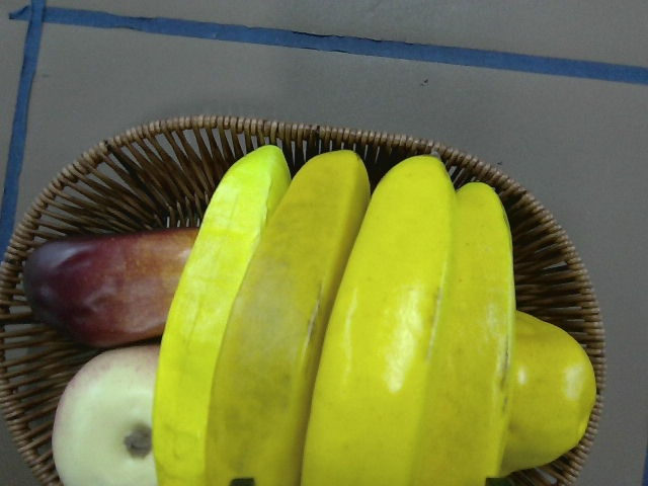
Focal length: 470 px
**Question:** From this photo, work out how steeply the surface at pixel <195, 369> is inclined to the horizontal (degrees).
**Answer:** 12

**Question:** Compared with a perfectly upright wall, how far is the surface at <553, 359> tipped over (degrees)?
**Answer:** 51

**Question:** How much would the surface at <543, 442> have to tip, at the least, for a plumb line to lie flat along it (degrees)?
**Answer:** 65

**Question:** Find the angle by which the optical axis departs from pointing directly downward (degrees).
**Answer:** 3

